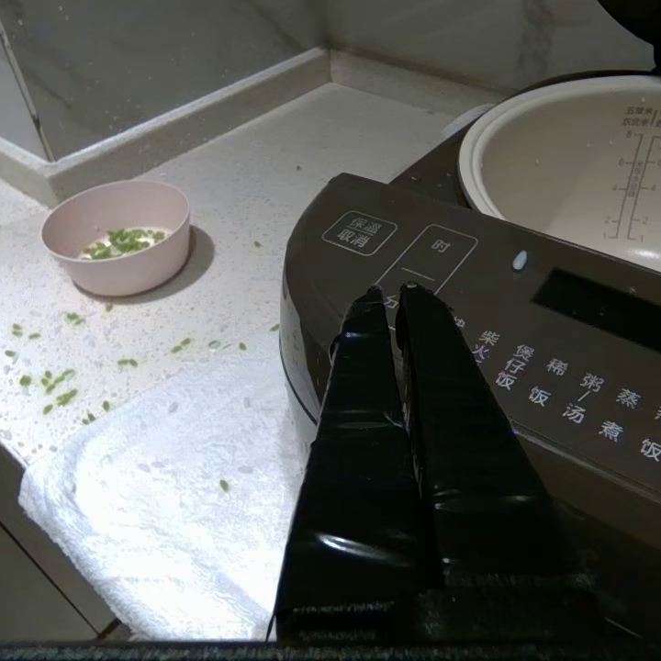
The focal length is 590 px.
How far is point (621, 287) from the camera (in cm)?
16.8
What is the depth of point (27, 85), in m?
0.510
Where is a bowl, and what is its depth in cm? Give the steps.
Location: (125, 205)
Opposite edges: (46, 248), (190, 230)
Apparent size = √((190 − 46)² + (248 − 230)²) = 145 px
Real size ≈ 12.1 cm
Depth = focal length × real size ÷ apparent size = 590 × 12.1 ÷ 145 = 49.2 cm
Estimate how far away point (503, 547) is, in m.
0.072
